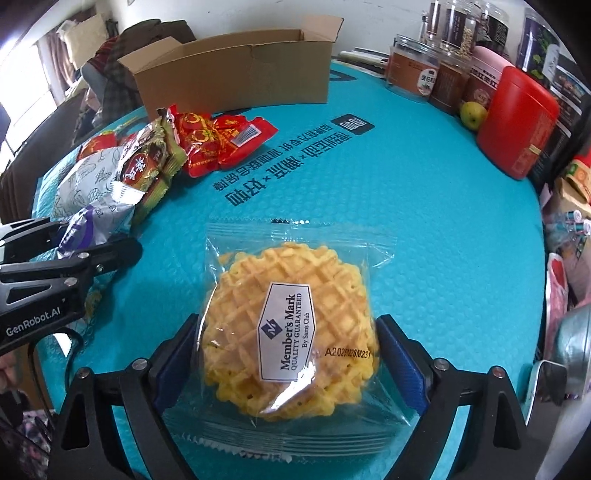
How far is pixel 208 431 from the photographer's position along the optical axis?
0.283 ft

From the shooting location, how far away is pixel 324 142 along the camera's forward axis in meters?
0.193

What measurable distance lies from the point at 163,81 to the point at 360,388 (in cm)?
32.2

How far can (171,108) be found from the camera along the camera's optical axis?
15.6 cm

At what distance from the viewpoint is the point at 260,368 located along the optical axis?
0.079 metres

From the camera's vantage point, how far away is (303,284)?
95 millimetres

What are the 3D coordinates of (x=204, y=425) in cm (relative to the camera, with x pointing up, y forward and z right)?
(-9.2, 8.8, -4.6)

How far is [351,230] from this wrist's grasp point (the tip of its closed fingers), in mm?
65

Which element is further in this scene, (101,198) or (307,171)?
(307,171)

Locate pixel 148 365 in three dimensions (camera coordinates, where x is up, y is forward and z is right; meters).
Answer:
(-0.042, 0.064, -0.053)

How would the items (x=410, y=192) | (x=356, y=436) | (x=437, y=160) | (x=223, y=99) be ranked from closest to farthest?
(x=356, y=436), (x=410, y=192), (x=437, y=160), (x=223, y=99)

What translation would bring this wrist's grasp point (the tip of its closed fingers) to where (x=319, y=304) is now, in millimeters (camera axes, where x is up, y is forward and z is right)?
(14, -37, 11)

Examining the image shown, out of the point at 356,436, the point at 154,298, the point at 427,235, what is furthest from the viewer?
the point at 427,235

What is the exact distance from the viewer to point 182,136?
0.149m

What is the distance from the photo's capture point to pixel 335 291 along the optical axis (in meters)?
0.096

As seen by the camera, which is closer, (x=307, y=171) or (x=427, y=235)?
(x=427, y=235)

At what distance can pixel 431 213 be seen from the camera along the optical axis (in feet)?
0.504

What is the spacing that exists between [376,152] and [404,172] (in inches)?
1.31

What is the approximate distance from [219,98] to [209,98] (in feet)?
0.043

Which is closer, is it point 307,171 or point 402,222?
point 402,222

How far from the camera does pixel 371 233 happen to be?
143 millimetres

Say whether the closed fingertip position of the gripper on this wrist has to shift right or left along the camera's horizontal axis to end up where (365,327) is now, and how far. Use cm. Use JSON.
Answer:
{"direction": "right", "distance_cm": 3.1}

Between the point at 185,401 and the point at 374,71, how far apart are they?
0.605 m

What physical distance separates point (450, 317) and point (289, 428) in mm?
114

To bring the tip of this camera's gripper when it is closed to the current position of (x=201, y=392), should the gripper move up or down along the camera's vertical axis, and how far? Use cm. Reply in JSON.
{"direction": "down", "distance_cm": 3.6}

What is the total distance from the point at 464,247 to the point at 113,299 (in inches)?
10.17

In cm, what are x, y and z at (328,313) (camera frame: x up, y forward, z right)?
(-2.6, 9.1, 1.5)
